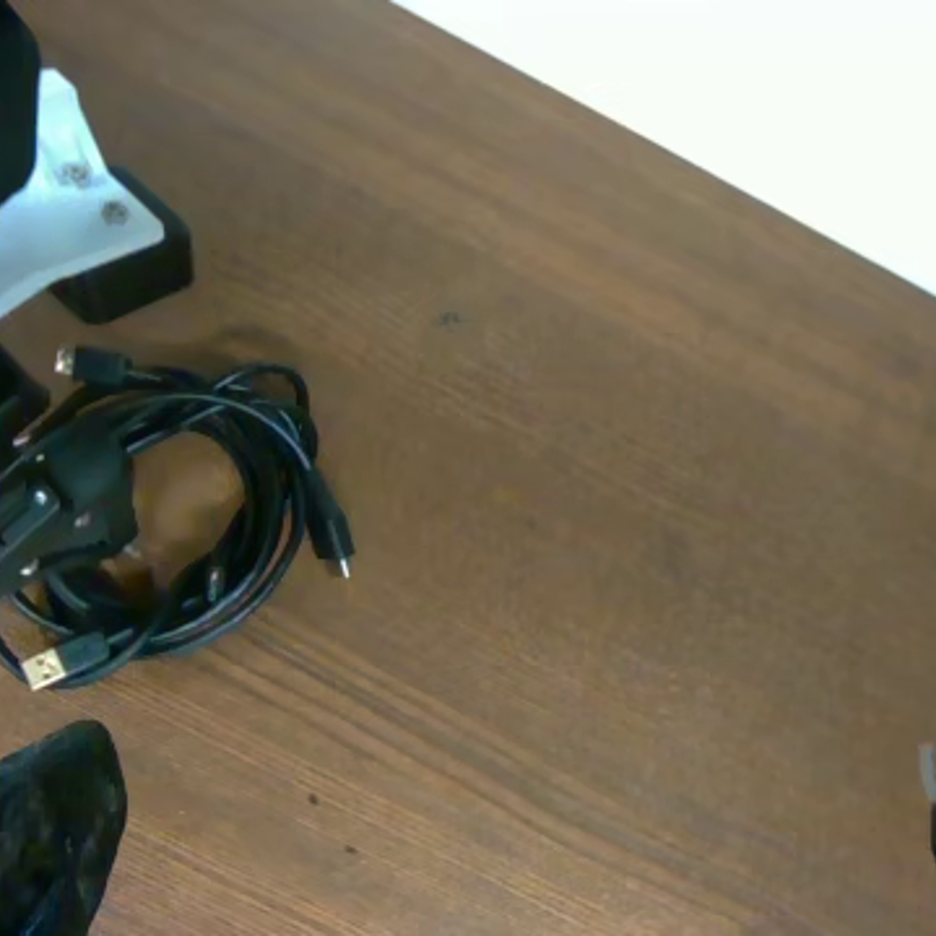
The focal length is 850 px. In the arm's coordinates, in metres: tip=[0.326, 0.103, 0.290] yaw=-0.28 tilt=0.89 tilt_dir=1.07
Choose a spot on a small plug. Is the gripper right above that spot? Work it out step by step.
Small plug: pixel (79, 653)
Spot straight below the gripper: (354, 833)
Offset right in the picture ≈ -0.116 m
Offset up in the picture ≈ 0.062 m
Picture right, in the arm's axes = (cos(yaw), sin(yaw)) = (cos(-0.28), sin(-0.28)) = (0.961, -0.276)
Picture up, in the arm's axes = (-sin(yaw), cos(yaw)) = (0.276, 0.961)
Move = offset right · picture right + offset up · picture up = -0.116 · (0.961, -0.276) + 0.062 · (0.276, 0.961) = (-0.094, 0.092) m
New position = tip + move = (0.326, 0.103) + (-0.094, 0.092) = (0.232, 0.195) m
Distance to move = √((-0.094)² + 0.092²) = 0.132 m
Lined up (within 0.02 m)? 0.132 ≥ 0.02, so no
